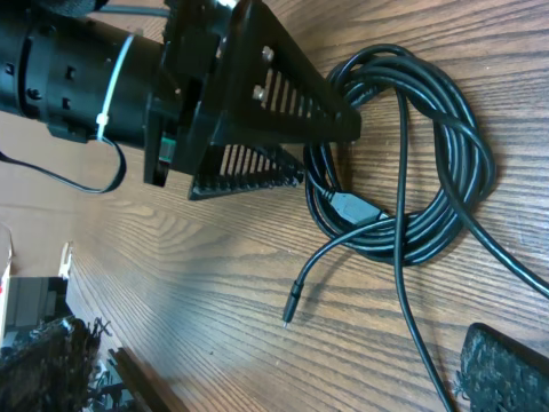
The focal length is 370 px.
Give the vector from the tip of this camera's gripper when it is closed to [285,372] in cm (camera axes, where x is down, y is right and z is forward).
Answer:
(8.5, 0.6, 17.0)

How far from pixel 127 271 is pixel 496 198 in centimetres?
50.0

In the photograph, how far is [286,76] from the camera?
0.175 m

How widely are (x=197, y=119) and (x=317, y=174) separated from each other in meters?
0.106

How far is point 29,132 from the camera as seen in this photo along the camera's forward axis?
77.6 centimetres

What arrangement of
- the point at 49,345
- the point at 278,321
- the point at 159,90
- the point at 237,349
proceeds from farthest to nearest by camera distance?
1. the point at 237,349
2. the point at 278,321
3. the point at 159,90
4. the point at 49,345

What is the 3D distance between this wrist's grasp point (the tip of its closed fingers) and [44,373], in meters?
0.052

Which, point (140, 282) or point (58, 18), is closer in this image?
point (58, 18)

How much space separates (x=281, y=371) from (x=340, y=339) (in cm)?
6.4

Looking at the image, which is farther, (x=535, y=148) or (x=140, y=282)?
(x=140, y=282)

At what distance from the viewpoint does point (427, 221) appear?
182 millimetres

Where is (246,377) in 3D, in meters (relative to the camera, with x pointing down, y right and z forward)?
(0.138, -0.022, 0.301)

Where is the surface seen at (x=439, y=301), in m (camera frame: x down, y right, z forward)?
(0.048, 0.083, 0.183)

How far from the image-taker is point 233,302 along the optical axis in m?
0.323

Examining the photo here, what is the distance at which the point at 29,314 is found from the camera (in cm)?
288.2

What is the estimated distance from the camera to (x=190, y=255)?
1.293 ft

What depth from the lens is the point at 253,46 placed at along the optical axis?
154mm

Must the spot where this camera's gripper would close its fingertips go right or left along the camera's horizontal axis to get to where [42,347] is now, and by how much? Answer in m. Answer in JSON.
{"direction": "left", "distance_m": 0.048}

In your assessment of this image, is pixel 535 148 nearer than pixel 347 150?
Yes

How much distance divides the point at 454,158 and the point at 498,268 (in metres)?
0.054

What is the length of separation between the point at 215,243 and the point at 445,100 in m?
0.243

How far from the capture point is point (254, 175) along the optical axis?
24.3 centimetres

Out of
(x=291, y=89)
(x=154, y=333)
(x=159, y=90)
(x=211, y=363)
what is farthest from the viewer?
(x=154, y=333)

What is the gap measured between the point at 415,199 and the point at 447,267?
39 mm

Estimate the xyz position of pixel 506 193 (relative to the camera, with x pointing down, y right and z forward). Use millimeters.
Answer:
(-5, 104, 163)

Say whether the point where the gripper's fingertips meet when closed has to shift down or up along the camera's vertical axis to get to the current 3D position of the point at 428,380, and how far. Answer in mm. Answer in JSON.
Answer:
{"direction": "down", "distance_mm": 53}

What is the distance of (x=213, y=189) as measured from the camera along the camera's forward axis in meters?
0.236
